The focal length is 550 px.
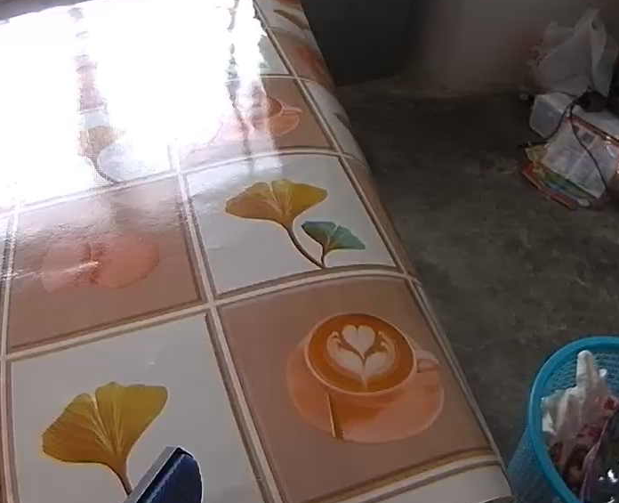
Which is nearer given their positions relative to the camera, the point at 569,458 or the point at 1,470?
the point at 1,470

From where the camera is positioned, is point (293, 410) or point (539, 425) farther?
point (539, 425)

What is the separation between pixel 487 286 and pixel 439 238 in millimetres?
134

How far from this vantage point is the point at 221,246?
223 millimetres

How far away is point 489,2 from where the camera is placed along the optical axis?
1.228m

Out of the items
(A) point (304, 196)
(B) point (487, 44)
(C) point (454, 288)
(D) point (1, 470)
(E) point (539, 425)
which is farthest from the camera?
(B) point (487, 44)

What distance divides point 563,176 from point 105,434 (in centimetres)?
116.8

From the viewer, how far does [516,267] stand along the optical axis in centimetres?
93.6

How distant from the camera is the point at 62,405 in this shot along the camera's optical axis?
0.550ft

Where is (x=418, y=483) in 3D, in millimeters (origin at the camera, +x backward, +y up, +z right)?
(-159, -73, 33)

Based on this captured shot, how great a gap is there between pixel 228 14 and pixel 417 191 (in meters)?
0.715

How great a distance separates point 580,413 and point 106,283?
497 mm

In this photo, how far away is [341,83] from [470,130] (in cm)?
35.8

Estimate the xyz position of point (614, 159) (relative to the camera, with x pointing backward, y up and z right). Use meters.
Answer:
(-1.089, 0.224, 0.676)

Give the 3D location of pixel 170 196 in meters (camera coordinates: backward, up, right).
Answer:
(-0.245, 0.026, -0.064)

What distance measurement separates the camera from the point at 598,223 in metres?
1.050

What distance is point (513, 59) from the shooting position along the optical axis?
1.352 metres

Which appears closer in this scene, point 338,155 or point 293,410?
point 293,410

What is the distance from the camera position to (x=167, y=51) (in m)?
0.369

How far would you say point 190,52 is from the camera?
365mm

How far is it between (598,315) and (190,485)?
3.030 ft

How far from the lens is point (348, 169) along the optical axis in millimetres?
272

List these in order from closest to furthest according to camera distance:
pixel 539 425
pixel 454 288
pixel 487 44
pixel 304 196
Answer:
pixel 304 196 → pixel 539 425 → pixel 454 288 → pixel 487 44
